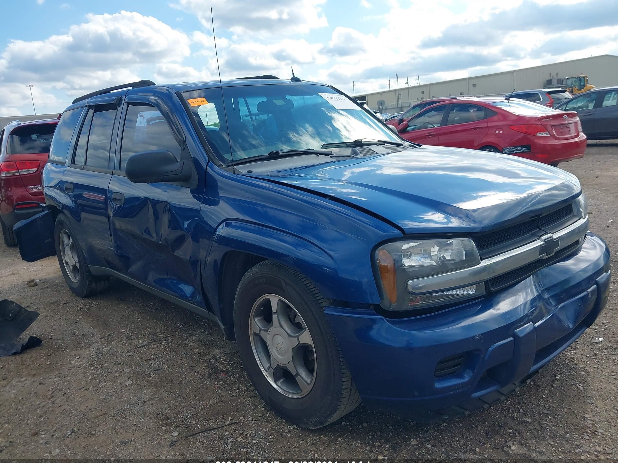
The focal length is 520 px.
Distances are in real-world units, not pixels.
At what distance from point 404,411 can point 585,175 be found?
9.33 m

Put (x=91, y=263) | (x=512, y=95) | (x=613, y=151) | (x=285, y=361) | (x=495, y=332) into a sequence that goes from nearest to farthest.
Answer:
(x=495, y=332) → (x=285, y=361) → (x=91, y=263) → (x=613, y=151) → (x=512, y=95)

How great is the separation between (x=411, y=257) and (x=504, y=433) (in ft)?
3.50

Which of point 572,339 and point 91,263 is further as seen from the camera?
point 91,263

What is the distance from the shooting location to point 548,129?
28.5ft

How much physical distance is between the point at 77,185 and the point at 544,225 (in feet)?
11.6

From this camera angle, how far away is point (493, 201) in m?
2.35

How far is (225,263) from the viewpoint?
2.80 m

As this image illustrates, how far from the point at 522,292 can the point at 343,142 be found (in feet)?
5.25

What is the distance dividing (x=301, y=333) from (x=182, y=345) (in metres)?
1.60

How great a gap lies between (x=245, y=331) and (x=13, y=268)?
16.7 feet

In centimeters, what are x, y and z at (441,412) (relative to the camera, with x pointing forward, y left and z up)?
(221, -56, -77)

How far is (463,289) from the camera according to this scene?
2165mm

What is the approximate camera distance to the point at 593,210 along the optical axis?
268 inches

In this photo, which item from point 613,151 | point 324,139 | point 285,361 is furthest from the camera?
point 613,151

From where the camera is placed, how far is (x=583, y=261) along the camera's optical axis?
2651mm

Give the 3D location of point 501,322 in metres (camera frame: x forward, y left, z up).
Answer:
(2.13, -0.79, -0.37)

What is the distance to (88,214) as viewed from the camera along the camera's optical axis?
4.13 metres

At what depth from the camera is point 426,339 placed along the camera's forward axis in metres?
2.04

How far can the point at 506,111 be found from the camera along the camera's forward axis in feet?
29.7

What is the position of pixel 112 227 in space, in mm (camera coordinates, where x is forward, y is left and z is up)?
(3769, 1435, 32)

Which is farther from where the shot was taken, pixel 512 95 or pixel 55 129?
pixel 512 95
